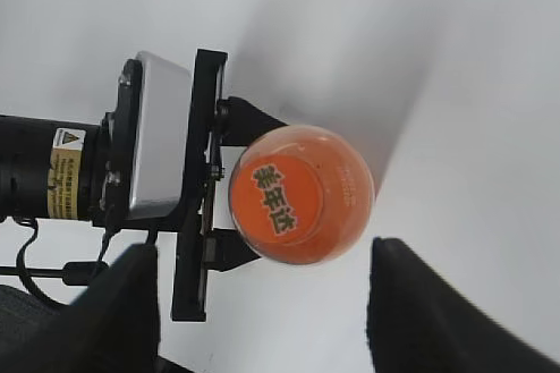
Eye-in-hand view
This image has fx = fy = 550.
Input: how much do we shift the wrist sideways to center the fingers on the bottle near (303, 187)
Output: 1.3 centimeters to the right
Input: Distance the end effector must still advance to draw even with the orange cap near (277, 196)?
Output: about 5.6 centimeters
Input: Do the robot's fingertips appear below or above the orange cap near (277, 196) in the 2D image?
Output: below
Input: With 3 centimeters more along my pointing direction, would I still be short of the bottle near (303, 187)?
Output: yes
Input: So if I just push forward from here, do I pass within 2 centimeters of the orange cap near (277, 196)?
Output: yes
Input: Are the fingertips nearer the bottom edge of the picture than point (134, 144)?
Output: yes
